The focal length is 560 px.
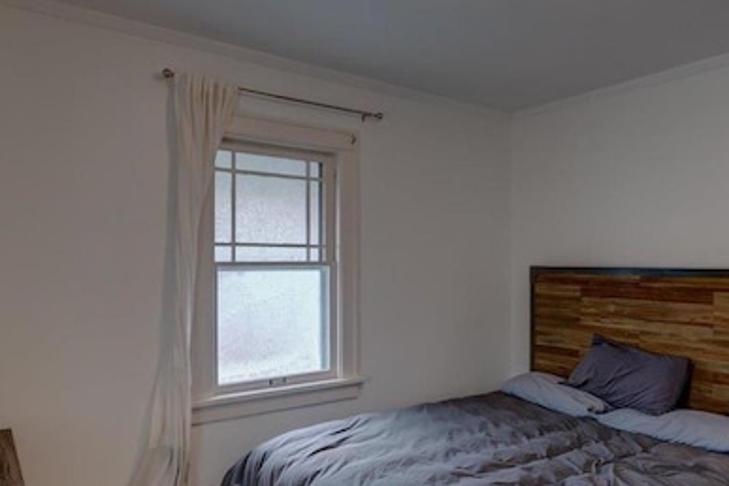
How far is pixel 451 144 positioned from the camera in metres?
3.94

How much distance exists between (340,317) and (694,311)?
79.6 inches

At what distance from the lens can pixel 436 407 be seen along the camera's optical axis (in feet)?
10.4

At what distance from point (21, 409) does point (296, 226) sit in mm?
1591

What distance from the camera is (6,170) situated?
8.12ft

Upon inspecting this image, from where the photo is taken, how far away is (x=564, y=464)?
231 centimetres

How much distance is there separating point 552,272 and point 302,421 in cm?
198

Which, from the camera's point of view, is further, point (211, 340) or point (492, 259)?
point (492, 259)

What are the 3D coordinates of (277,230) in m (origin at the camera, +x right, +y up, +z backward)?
(-0.48, 0.07, -3.21)

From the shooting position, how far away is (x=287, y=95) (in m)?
3.20

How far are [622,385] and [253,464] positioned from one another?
2.05 meters

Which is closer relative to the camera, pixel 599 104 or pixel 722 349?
pixel 722 349

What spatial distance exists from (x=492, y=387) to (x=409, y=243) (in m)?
1.31

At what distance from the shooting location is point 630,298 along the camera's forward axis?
337 cm

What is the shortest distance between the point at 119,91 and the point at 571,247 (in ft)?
9.55

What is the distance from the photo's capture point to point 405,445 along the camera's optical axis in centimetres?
248

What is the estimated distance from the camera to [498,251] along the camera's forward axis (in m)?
4.18

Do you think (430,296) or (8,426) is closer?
(8,426)

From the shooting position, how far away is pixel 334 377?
334 centimetres

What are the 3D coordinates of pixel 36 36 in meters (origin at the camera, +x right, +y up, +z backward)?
(-1.43, 0.90, -2.55)

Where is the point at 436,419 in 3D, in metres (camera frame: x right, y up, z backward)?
(0.39, -0.94, -2.91)

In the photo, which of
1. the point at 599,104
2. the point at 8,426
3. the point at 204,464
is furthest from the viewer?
the point at 599,104

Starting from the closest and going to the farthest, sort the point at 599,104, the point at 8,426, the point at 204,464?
the point at 8,426 < the point at 204,464 < the point at 599,104
